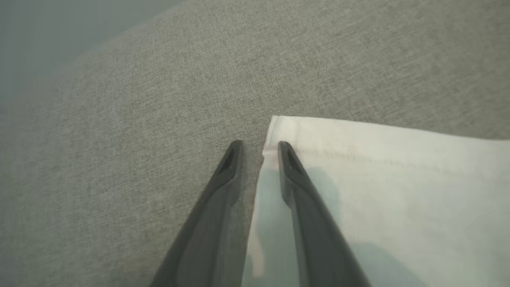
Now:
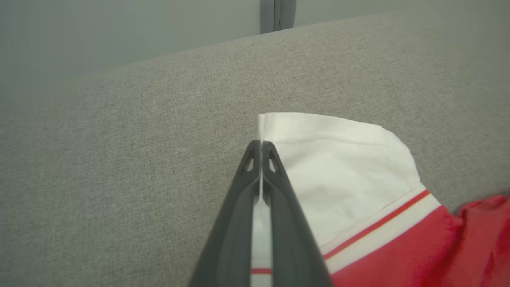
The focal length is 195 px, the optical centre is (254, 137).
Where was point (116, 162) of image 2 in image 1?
[74, 214]
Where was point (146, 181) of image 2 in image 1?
[112, 247]
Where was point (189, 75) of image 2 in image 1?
[161, 55]
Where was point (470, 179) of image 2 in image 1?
out of view
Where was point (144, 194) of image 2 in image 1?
[112, 269]
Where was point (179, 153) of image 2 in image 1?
[153, 200]
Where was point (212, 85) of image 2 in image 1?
[196, 69]
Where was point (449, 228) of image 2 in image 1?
out of view
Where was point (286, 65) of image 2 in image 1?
[323, 12]
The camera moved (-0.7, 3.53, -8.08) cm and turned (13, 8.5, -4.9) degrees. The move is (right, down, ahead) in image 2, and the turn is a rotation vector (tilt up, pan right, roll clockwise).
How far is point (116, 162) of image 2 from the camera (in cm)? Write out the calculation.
In image 1: (74, 214)
Lens distortion: too large to triangulate
Estimated depth ~ 16.0 cm
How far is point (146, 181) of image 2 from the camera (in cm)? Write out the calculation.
In image 1: (112, 247)
Lens distortion: too large to triangulate
Estimated depth ~ 15.2 cm
